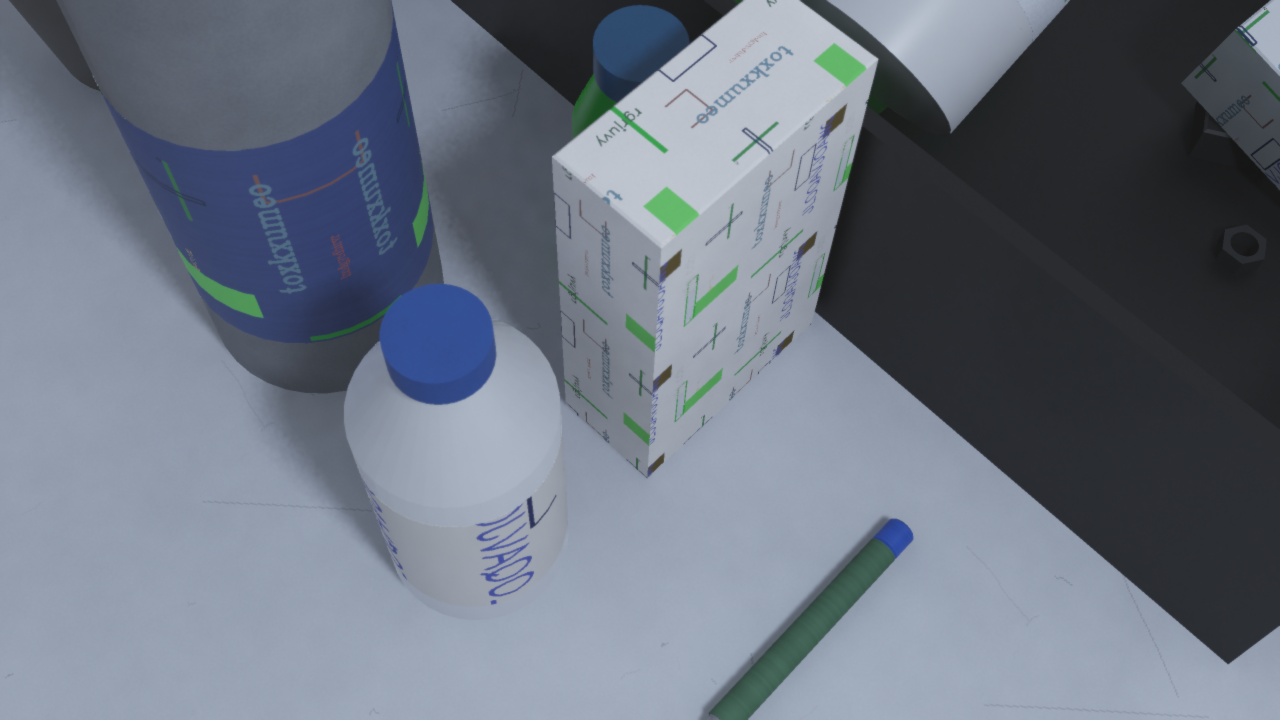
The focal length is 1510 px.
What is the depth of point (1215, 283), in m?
0.583
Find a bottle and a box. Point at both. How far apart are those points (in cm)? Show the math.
Bottle: pixel (461, 454), depth ~ 41.7 cm
Box: pixel (703, 222), depth ~ 41.3 cm
Offset across the image ~ 9.2 cm
Depth offset = 41.7 - 41.3 = 0.4 cm
Straight-line distance = sqrt(offset across the image**2 + depth offset**2) = sqrt(9.2**2 + 0.4**2) = 9.2 cm
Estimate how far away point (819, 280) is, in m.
0.542
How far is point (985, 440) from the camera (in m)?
0.543
